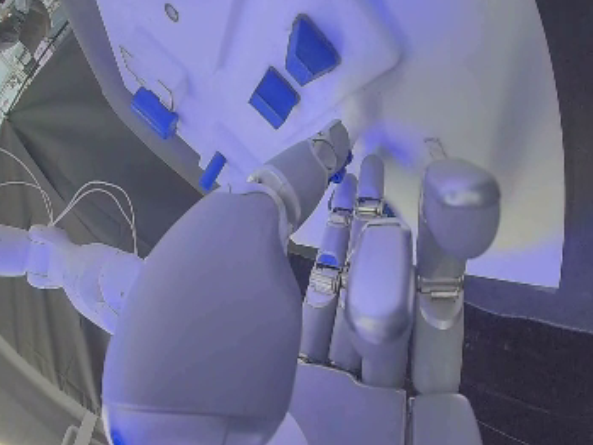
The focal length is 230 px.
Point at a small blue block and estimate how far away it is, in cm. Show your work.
Position in the image: (310, 53)
Opposite edges: (290, 35), (323, 74)
Size in pixels = √((323 − 290)² + (74 − 35)²) = 51 px
Actual size ≈ 1.9 cm
Distance from the camera = focal length × actual size / size in pixels = 230 × 1.9 / 51 = 8.6 cm
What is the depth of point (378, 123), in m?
0.115
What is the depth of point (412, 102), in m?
0.093
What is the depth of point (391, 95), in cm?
9.7
